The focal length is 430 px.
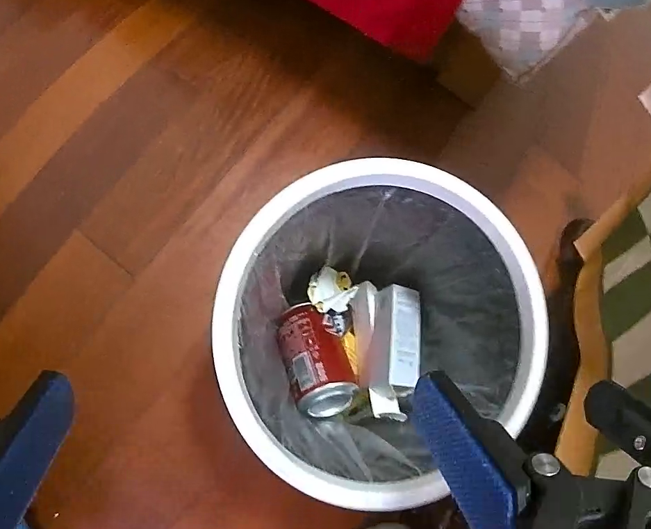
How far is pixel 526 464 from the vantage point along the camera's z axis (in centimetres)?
7.6

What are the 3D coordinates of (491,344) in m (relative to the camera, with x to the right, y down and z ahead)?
(0.146, 0.068, 0.347)

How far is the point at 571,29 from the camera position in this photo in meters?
0.396

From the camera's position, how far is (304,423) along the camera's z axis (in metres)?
0.371

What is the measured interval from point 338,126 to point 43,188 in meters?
0.468

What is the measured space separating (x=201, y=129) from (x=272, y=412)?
456 mm

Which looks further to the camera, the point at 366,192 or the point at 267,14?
the point at 267,14

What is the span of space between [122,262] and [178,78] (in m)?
0.318

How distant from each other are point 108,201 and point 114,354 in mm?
221

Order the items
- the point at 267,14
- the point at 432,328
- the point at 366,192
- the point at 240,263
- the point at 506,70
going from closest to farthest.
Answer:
the point at 240,263 < the point at 366,192 < the point at 432,328 < the point at 506,70 < the point at 267,14

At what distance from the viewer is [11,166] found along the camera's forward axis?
536 mm

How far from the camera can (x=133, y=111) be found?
23.34 inches

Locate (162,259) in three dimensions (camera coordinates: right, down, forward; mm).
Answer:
(-219, -6, 545)

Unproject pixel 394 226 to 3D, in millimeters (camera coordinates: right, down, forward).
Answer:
(62, -34, 380)

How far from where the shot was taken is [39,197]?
0.534 meters

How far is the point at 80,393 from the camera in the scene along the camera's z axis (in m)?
0.480

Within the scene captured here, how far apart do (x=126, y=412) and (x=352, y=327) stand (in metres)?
0.308

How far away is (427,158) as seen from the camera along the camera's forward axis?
64.9cm

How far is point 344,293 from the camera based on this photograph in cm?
46.6

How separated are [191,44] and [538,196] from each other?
650 millimetres

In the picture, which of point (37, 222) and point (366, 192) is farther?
point (37, 222)

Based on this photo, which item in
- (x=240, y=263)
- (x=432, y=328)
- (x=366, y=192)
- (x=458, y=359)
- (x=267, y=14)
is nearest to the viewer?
(x=240, y=263)

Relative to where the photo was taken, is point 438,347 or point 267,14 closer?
point 438,347
